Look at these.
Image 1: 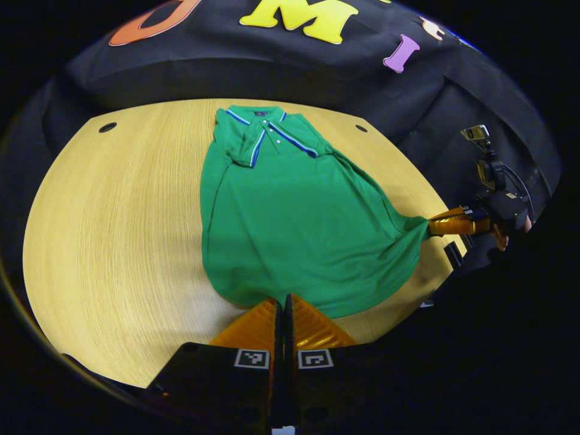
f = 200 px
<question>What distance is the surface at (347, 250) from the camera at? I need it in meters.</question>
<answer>approx. 0.250 meters</answer>
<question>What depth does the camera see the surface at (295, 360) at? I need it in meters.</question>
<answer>approx. 0.061 meters</answer>
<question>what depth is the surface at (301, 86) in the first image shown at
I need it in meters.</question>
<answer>approx. 0.526 meters</answer>
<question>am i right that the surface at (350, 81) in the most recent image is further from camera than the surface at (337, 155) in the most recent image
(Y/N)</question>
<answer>Y</answer>
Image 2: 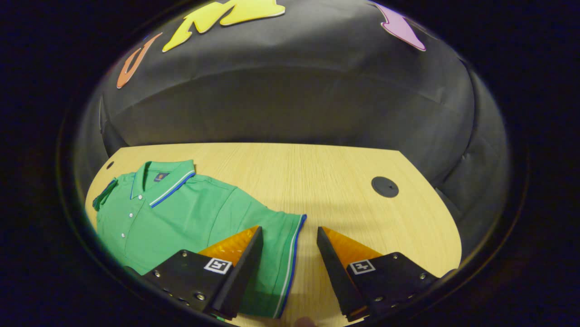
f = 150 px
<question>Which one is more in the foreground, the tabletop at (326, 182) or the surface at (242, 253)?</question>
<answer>the surface at (242, 253)</answer>
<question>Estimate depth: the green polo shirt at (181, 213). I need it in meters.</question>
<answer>approx. 0.148 meters</answer>
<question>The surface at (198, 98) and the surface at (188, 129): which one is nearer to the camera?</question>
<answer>the surface at (198, 98)</answer>
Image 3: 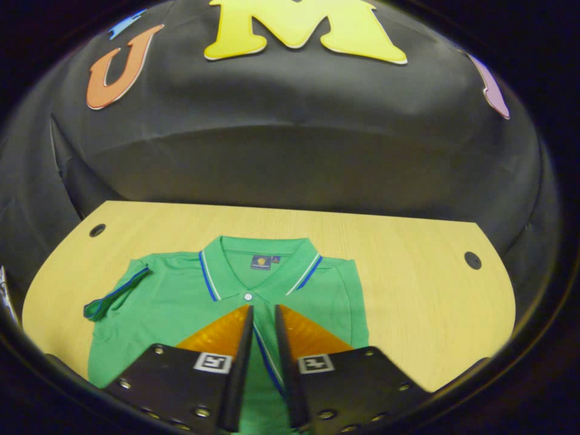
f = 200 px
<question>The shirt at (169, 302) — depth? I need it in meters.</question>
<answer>approx. 0.189 meters</answer>
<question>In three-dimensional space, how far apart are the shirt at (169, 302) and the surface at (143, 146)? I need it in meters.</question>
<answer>approx. 0.366 meters</answer>
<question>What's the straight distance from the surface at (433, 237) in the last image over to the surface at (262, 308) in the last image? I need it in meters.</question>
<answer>approx. 0.367 meters</answer>
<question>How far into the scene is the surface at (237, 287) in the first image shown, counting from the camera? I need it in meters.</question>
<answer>approx. 0.178 meters</answer>
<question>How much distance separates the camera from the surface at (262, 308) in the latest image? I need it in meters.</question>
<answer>approx. 0.204 meters</answer>
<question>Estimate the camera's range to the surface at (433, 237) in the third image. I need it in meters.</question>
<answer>approx. 0.326 meters</answer>
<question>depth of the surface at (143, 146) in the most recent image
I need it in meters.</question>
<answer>approx. 0.309 meters</answer>
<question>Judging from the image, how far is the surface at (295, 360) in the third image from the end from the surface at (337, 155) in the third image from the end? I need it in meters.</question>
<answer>approx. 0.405 meters</answer>
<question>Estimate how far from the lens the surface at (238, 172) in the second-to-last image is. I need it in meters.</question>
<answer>approx. 0.236 meters</answer>
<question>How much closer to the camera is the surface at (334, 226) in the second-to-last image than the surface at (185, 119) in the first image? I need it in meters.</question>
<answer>0.192 meters</answer>
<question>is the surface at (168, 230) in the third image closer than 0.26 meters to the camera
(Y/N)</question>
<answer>N</answer>
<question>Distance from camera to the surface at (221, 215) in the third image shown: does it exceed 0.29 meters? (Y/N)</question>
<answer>Y</answer>
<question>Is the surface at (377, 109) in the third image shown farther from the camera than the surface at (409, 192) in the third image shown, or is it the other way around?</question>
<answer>the surface at (409, 192) in the third image shown</answer>
